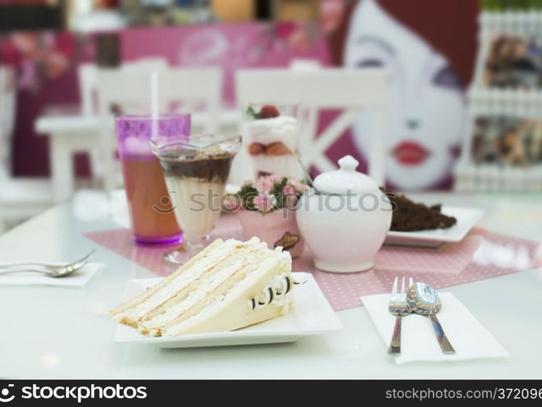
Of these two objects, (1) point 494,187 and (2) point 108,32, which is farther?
(2) point 108,32

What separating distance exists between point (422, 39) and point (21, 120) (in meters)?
2.63

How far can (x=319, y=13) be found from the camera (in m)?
3.99

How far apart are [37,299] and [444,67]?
343 centimetres

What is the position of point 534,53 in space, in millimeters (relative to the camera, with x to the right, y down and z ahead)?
(1362, -776, 3247)

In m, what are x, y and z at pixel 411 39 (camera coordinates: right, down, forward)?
(0.87, -1.01, 3.89)

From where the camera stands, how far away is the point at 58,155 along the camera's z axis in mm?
2807

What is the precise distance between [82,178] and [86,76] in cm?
71

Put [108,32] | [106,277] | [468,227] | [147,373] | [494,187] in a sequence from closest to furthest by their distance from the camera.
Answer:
[147,373]
[106,277]
[468,227]
[494,187]
[108,32]

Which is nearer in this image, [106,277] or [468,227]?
[106,277]

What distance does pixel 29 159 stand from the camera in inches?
166

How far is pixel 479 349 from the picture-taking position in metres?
0.68

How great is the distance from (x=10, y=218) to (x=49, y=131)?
41 centimetres

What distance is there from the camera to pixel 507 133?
3.36 m

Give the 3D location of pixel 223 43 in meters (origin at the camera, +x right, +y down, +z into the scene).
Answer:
(-0.30, -1.01, 4.00)

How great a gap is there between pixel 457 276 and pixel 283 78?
1.12 meters

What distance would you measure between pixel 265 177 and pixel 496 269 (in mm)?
404

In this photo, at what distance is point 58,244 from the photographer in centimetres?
117

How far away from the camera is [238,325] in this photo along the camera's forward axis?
2.37ft

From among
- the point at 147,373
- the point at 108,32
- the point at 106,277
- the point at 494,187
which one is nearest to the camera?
the point at 147,373

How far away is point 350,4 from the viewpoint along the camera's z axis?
12.8 feet

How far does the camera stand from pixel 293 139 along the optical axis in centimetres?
124

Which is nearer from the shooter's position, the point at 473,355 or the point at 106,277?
the point at 473,355
